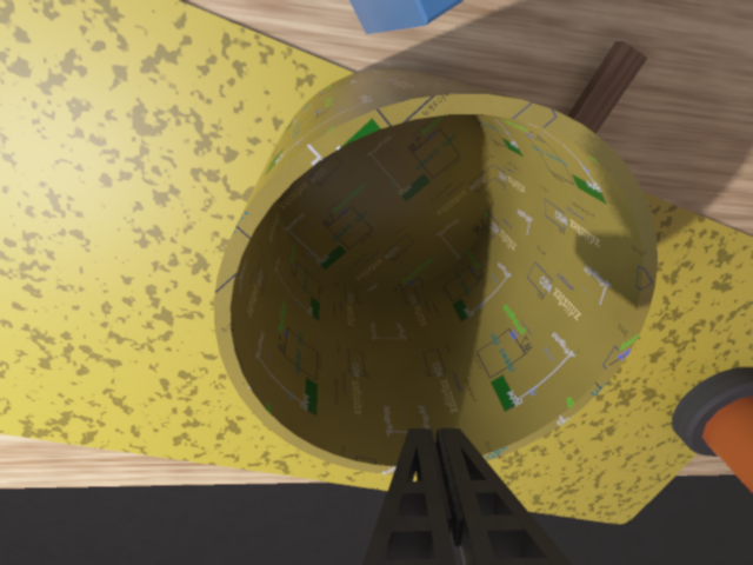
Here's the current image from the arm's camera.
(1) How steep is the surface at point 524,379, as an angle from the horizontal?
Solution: 90 degrees
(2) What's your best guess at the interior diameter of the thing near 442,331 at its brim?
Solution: 0.128 meters
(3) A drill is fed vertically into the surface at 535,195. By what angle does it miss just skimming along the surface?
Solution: 1 degree
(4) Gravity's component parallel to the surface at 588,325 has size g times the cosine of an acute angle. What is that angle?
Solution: 0 degrees
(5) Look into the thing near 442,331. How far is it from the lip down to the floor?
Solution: 0.131 meters
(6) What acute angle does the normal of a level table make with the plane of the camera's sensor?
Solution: 60 degrees
